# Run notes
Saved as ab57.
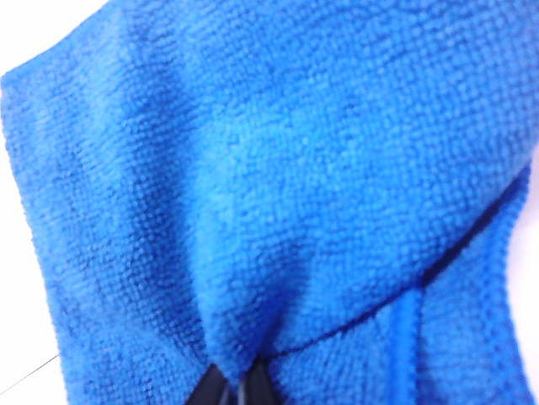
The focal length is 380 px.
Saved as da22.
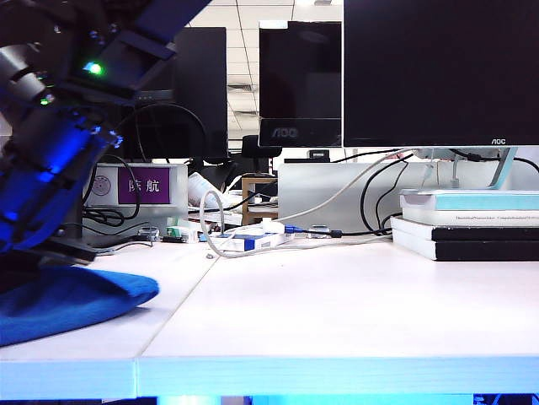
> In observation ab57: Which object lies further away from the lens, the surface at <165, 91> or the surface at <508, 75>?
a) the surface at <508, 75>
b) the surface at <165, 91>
b
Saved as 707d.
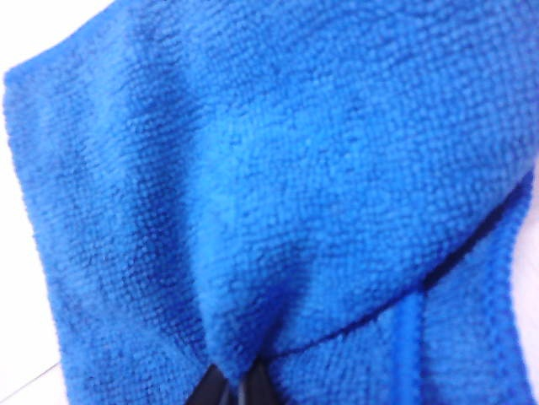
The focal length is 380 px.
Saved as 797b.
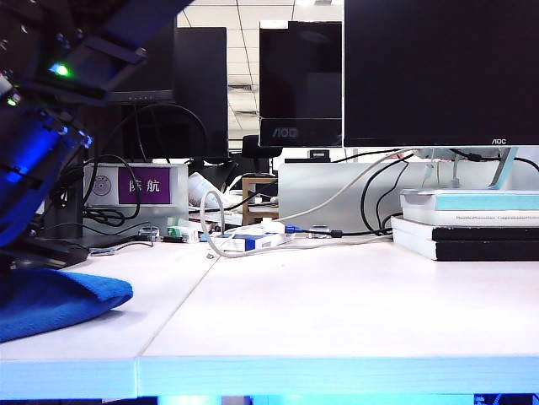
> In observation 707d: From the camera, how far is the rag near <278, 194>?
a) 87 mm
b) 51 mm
a
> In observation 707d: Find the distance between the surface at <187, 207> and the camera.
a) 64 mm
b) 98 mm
b
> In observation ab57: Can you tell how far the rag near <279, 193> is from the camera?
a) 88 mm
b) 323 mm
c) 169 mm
a
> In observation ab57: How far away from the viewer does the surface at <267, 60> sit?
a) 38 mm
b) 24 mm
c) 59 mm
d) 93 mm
d
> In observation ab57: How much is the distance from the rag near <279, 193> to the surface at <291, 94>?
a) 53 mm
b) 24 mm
b
